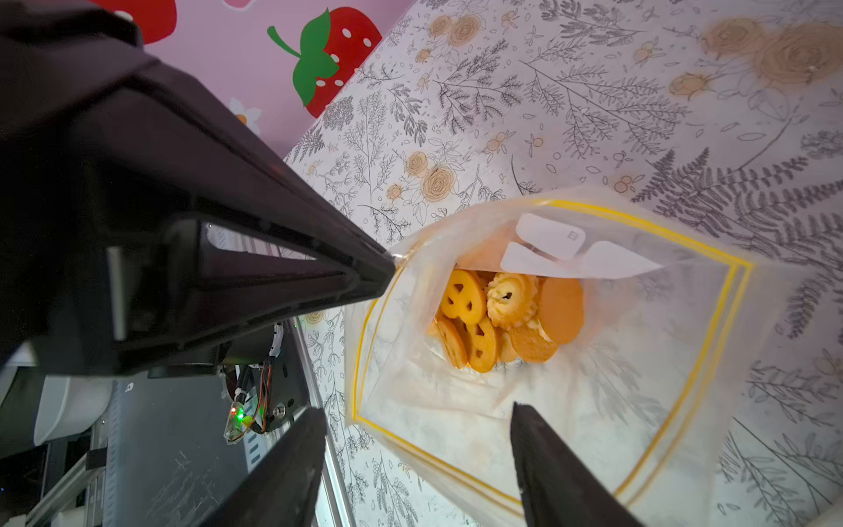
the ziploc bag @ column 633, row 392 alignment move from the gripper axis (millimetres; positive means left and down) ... (-143, 74)
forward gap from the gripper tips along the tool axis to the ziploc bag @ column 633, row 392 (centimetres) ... 8
